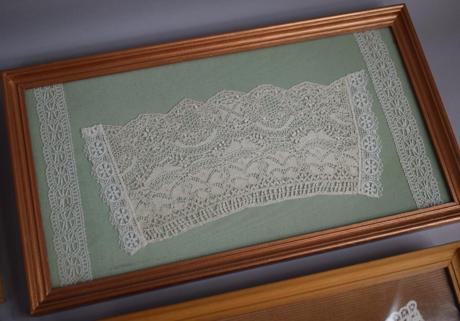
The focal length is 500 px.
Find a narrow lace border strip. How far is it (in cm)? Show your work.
Location: (62, 185)
Opposite edges: (48, 86), (76, 282)
Span in the image = √((76 − 48)² + (282 − 86)²) = 198 px
True span ≈ 18.0 cm
Depth = focal length × true span / span in the image = 500 × 18.0 / 198 = 45.5 cm
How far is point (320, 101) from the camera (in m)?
0.49
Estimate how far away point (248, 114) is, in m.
0.48
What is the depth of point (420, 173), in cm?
48.3
